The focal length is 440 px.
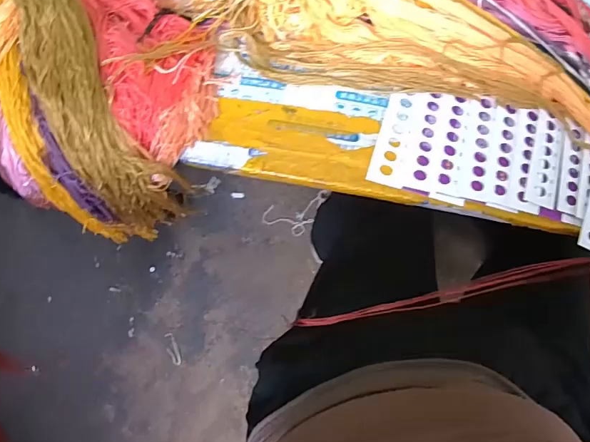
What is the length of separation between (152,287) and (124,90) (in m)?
0.774

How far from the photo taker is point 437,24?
36.5 cm

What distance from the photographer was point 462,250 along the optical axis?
3.459 feet

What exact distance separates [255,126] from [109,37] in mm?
173

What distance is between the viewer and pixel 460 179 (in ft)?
1.173

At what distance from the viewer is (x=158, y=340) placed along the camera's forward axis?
1027 millimetres

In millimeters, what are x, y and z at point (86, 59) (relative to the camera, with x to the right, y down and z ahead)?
(-198, -144, 354)

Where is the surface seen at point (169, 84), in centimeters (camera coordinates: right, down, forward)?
(-11.9, -12.3, 38.0)

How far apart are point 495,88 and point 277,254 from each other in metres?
0.736

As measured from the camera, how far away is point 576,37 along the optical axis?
0.351m

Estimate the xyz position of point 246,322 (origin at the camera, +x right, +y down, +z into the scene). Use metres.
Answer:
(-0.117, 0.235, 1.003)

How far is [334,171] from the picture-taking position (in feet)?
1.232

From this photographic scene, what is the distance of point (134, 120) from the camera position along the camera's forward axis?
0.373 meters

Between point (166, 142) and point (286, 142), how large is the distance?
0.362 ft

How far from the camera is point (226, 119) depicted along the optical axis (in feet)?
1.315

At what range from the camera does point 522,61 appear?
34.7 cm
